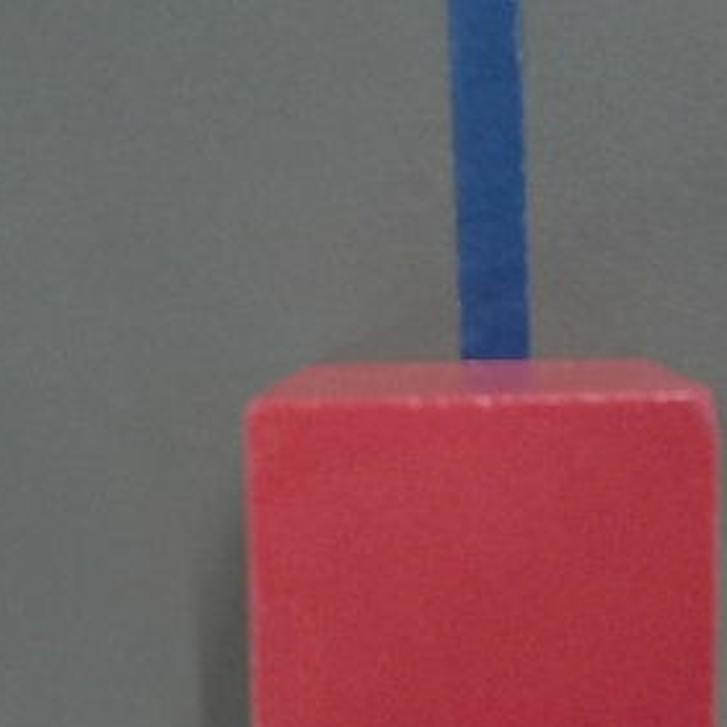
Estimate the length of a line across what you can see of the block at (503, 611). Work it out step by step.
Physical size ~ 4.7 cm
Opposite edges: (252, 614), (713, 609)
Size in the image = sqrt((713 - 252)**2 + (614 - 609)**2) = 461 px
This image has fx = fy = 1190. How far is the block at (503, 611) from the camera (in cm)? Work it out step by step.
Depth = focal length * physical size / size in the image = 1190 * 4.7 / 461 = 12.1 cm
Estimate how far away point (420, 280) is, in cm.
16.9
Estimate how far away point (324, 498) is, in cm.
12.1
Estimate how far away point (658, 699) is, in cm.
12.4
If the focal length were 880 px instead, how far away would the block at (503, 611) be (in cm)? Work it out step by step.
Depth = focal length * physical size / size in the image = 880 * 4.7 / 461 = 9.0 cm
